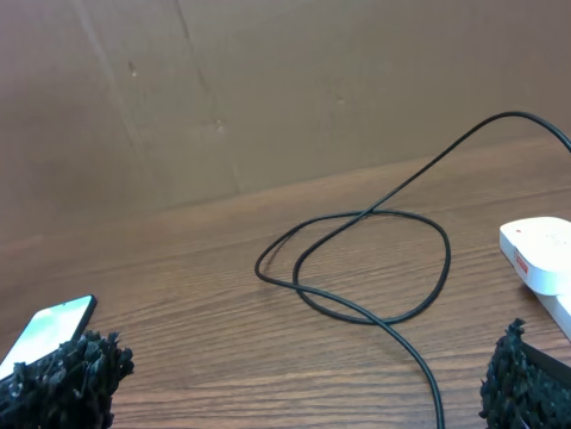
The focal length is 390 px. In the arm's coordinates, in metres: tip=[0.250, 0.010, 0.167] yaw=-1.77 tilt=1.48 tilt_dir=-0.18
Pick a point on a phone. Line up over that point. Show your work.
Phone: pixel (56, 325)
Where the gripper would land: below the image
Error right in the image: about -0.328 m
Error up in the image: about 0.245 m
Image right, in the arm's axes = (cos(yaw), sin(yaw)) = (cos(-1.77), sin(-1.77)) = (-0.198, -0.980)
Image up, in the arm's axes = (-sin(yaw), cos(yaw)) = (0.980, -0.198)
Move = error right * image right + error up * image up = -0.328 * (-0.198, -0.980) + 0.245 * (0.980, -0.198) = (0.305, 0.273) m
Target = tip + move = (0.250, 0.010) + (0.305, 0.273) = (0.555, 0.283) m
Distance to move = sqrt(0.305^2 + 0.273^2) = 0.409 m
Already lined up (within 0.02 m)? 0.409 >= 0.02, so no
